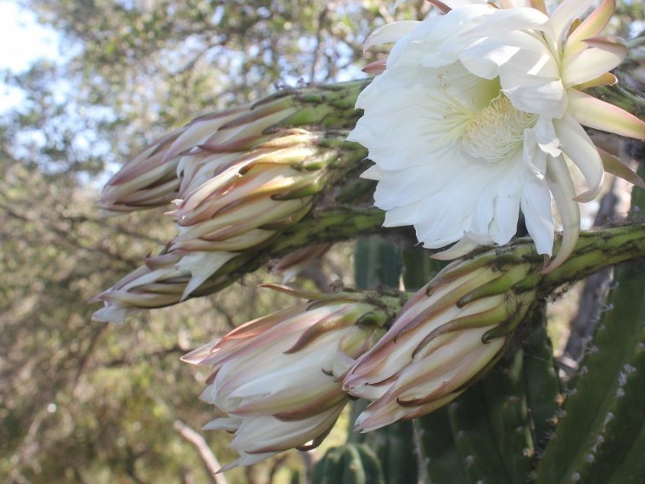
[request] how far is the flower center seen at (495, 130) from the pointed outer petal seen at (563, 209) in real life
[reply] 2.7 in
